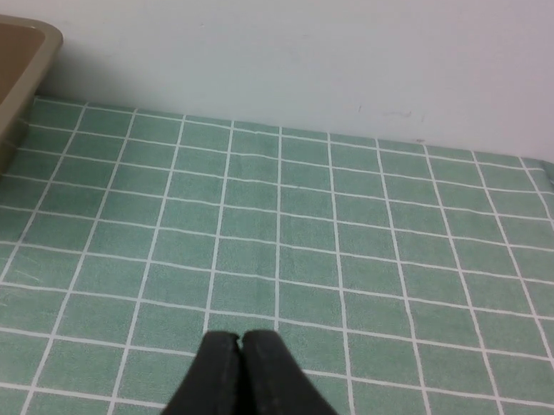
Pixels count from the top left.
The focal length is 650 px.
<question>At what distance from the camera does pixel column 138, row 318 appear?</question>
<answer>433 millimeters</answer>
<question>Can you see whether pixel column 2, row 324 or pixel column 454, row 269 is farther from the camera?</question>
<answer>Pixel column 454, row 269</answer>
<question>How much distance separates the camera from pixel column 499, row 244?</question>
<answer>566 millimeters</answer>
<question>Estimate the real-world distance between pixel column 210, row 361 and pixel column 138, row 318.</question>
<answer>347 millimeters</answer>
